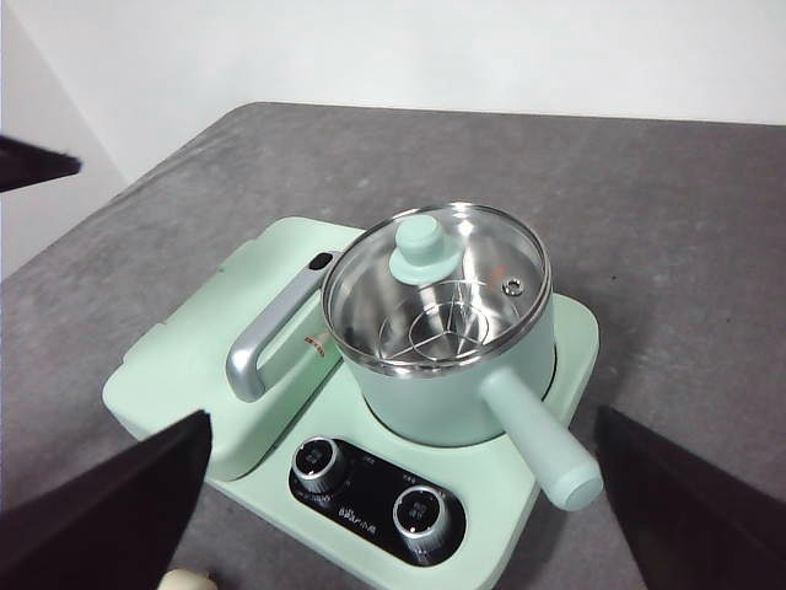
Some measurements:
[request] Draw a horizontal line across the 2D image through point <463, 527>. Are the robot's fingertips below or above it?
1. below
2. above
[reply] 2
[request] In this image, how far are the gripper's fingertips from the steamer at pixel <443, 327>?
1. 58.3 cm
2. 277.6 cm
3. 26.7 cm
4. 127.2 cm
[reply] 3
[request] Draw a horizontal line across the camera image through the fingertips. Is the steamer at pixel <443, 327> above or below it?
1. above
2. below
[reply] 1
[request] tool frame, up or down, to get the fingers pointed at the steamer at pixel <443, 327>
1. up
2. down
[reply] 2
